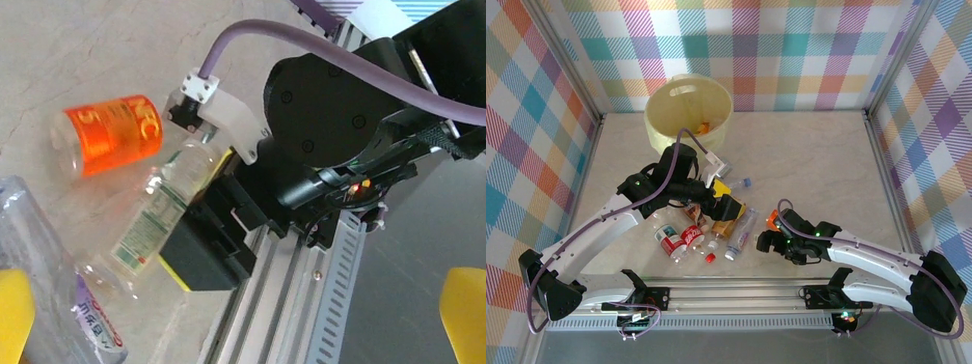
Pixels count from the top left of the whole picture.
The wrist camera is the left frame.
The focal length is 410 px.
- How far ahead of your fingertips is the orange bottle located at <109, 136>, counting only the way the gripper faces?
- 224 millimetres from the fingertips.
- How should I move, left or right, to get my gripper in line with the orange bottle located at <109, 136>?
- The answer is left.
